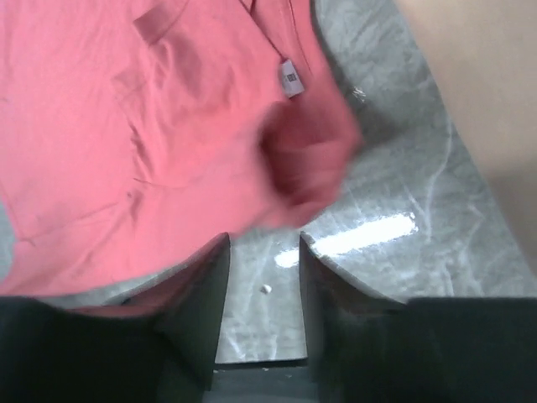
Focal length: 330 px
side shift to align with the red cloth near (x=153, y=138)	Left: 4.7 in
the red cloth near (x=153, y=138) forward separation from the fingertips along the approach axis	7.0 in
